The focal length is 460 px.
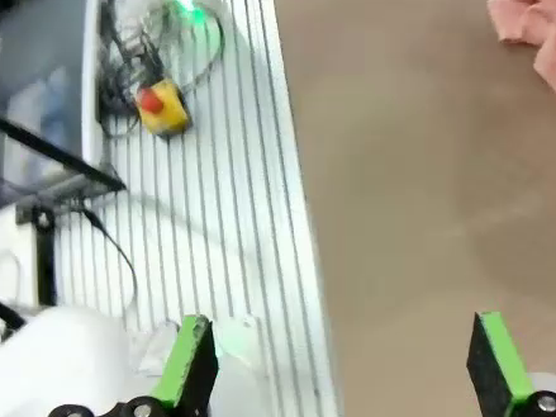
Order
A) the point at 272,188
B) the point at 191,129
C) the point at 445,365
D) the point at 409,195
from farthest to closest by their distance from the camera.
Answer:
1. the point at 191,129
2. the point at 272,188
3. the point at 409,195
4. the point at 445,365

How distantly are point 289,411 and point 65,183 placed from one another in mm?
600

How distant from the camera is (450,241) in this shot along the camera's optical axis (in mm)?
529

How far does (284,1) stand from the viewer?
0.683 meters

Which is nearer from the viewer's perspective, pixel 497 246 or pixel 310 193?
pixel 497 246

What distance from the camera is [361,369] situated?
0.524 m

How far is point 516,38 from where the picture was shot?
21.67 inches

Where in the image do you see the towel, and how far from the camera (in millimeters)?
(551, 32), 521 millimeters

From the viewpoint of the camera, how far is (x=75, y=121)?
887 mm

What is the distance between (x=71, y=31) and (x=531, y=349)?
1.127 meters

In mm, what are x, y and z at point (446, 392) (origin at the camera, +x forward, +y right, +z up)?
(490, 197, -221)

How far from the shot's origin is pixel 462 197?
0.536m

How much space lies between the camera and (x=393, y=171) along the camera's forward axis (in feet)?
1.865

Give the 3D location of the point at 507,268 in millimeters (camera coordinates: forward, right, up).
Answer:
(501, 276, -73)

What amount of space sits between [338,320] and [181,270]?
33.9cm

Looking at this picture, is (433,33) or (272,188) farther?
(272,188)

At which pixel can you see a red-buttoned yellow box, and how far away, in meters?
[161, 107], 0.790 meters

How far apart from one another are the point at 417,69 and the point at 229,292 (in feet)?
1.492

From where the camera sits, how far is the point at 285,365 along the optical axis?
27.22 inches
